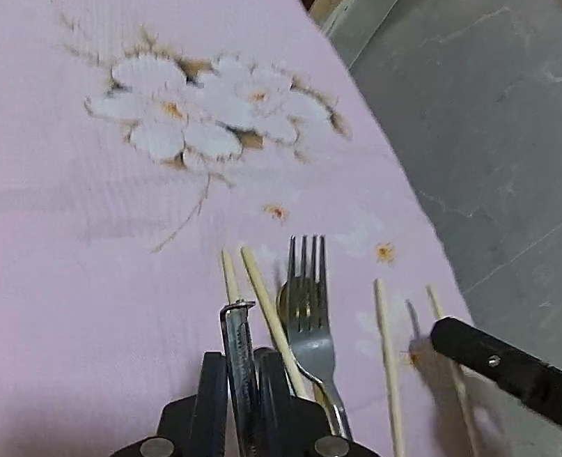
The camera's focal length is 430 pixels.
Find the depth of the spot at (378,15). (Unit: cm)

Approximately 87.9 cm.

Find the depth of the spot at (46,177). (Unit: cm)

Approximately 18.1 cm.

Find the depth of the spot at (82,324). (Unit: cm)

Approximately 15.2 cm.

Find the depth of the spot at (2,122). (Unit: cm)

Approximately 18.6 cm.

